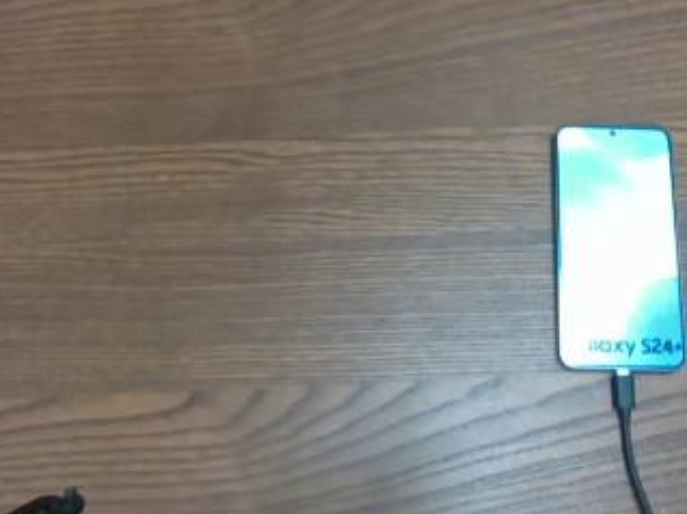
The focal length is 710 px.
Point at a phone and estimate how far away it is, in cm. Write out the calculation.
Position in the image: (623, 331)
Endpoints: (616, 127), (622, 368)
Span in the image = √((622 - 616)² + (368 - 127)²) = 241 px
Actual span ≈ 15.6 cm
Depth = focal length · actual span / span in the image = 710 · 15.6 / 241 = 46.0 cm
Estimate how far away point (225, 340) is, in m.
0.42
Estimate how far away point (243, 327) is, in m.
0.42
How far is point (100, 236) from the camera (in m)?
0.44
